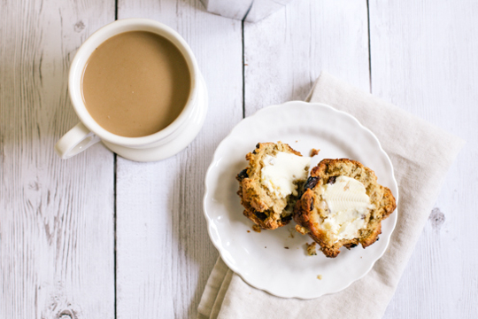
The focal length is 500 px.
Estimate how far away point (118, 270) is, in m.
0.48
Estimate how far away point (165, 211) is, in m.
0.48
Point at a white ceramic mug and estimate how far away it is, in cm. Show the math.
Pixel: (134, 144)
Edges: (55, 146), (200, 75)
Size in the image = √((200 − 55)² + (146 − 75)²) = 161 px
Real size ≈ 13.3 cm
Depth = focal length × real size ÷ size in the image = 500 × 13.3 ÷ 161 = 41.3 cm
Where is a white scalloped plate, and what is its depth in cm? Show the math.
Pixel: (280, 246)
Edges: (274, 294), (308, 103)
Size in the image = √((308 − 274)² + (294 − 103)²) = 194 px
Real size ≈ 17.9 cm
Depth = focal length × real size ÷ size in the image = 500 × 17.9 ÷ 194 = 46.1 cm
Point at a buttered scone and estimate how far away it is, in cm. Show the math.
Pixel: (343, 206)
Edges: (297, 230), (381, 185)
Size in the image = √((381 − 297)² + (230 − 185)²) = 95 px
Real size ≈ 8.1 cm
Depth = focal length × real size ÷ size in the image = 500 × 8.1 ÷ 95 = 42.6 cm
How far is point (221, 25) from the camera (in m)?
0.49
